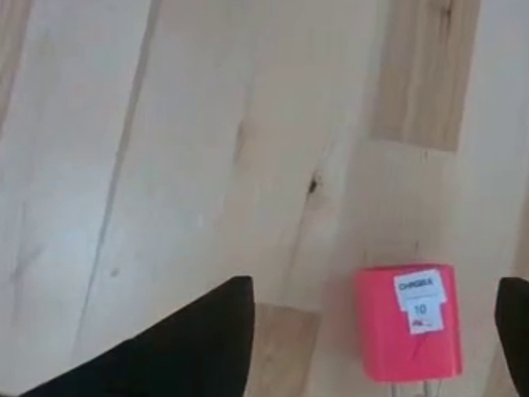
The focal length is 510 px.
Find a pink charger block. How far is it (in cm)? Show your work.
Pixel: (408, 356)
Edges: (403, 266), (414, 380)
Span in the image = sqrt((414 - 403)^2 + (380 - 266)^2) = 115 px
Physical span ≈ 3.9 cm
Depth = focal length * physical span / span in the image = 510 * 3.9 / 115 = 17.3 cm
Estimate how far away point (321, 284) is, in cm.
20.6
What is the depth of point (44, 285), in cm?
19.3
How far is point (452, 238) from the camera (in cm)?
21.3
